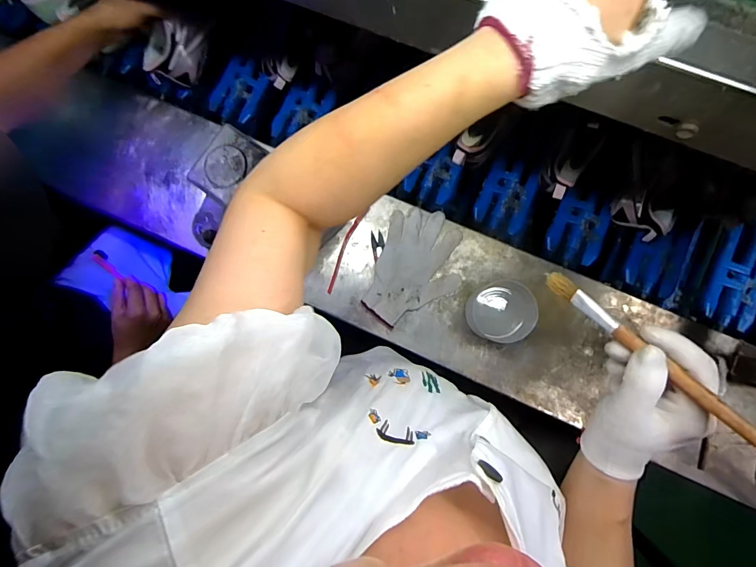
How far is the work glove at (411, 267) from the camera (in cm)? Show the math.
Edges: (394, 211), (394, 327)
Actual size ≈ 19.8 cm
Size in pixels = 327 - 211 = 116 px
Focal length ≈ 370 px
Depth = focal length * actual size / size in pixels = 370 * 19.8 / 116 = 63.2 cm
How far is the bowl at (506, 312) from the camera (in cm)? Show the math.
Edges: (464, 312), (539, 312)
Actual size ≈ 12.2 cm
Size in pixels = 539 - 464 = 75 px
Depth = focal length * actual size / size in pixels = 370 * 12.2 / 75 = 60.2 cm
